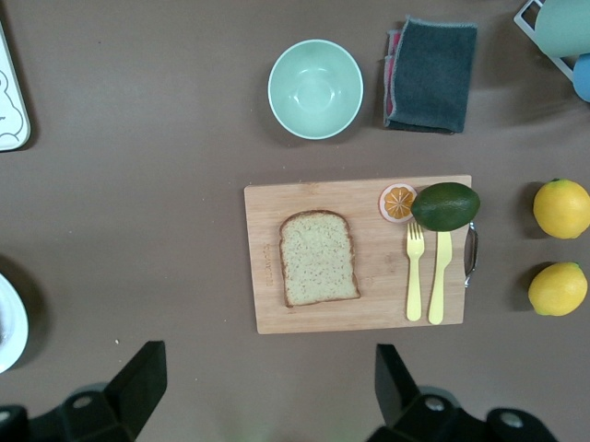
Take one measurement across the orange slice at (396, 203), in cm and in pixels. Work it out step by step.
Real span: about 5.6 cm
Edges: (393, 221), (400, 183)
Apparent span = sqrt((400 - 393)^2 + (221 - 183)^2) = 39 px
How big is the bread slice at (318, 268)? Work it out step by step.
Real span: about 14.4 cm
Edges: (311, 211), (323, 301)
Apparent span = sqrt((323 - 311)^2 + (301 - 211)^2) = 91 px
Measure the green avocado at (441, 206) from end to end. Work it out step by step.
Real span: about 8.4 cm
Edges: (411, 206), (478, 206)
Apparent span = 478 - 411 = 67 px
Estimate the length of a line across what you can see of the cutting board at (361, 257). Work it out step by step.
Real span: about 23.9 cm
Edges: (357, 180), (365, 329)
Apparent span = sqrt((365 - 357)^2 + (329 - 180)^2) = 149 px
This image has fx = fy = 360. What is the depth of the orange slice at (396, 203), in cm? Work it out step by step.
Distance from the camera = focal length * real span / apparent span = 360 * 5.6 / 39 = 51.7 cm
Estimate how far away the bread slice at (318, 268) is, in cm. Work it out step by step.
Distance from the camera = focal length * real span / apparent span = 360 * 14.4 / 91 = 57.0 cm
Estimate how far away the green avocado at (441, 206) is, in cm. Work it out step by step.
Distance from the camera = focal length * real span / apparent span = 360 * 8.4 / 67 = 45.1 cm
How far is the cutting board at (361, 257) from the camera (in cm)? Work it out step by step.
Distance from the camera = focal length * real span / apparent span = 360 * 23.9 / 149 = 57.7 cm
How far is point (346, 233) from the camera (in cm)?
52.9
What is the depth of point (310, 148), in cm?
51.8
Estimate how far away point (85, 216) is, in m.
0.546
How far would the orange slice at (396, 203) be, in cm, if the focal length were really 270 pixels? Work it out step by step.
Distance from the camera = focal length * real span / apparent span = 270 * 5.6 / 39 = 38.8 cm
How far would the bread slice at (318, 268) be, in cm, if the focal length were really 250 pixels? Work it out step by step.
Distance from the camera = focal length * real span / apparent span = 250 * 14.4 / 91 = 39.6 cm
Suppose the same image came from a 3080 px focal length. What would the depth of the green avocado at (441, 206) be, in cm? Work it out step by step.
Distance from the camera = focal length * real span / apparent span = 3080 * 8.4 / 67 = 386.1 cm
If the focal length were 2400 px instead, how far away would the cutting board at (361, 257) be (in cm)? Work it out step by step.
Distance from the camera = focal length * real span / apparent span = 2400 * 23.9 / 149 = 385.0 cm
